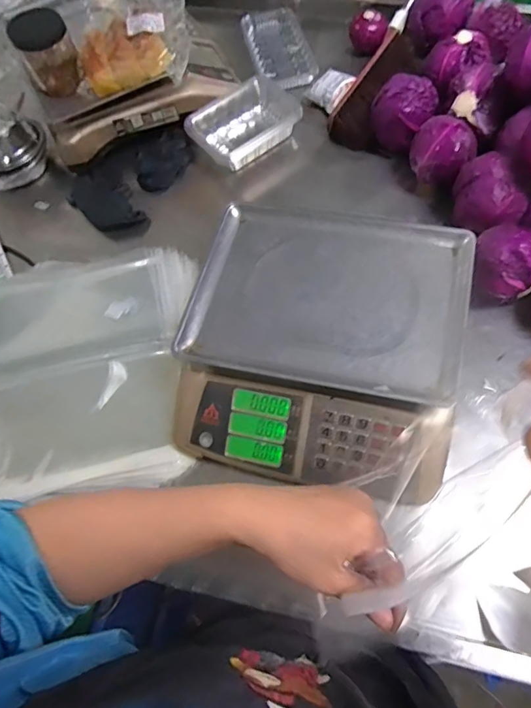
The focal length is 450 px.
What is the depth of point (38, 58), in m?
0.682
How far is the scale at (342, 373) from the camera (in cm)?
57.8
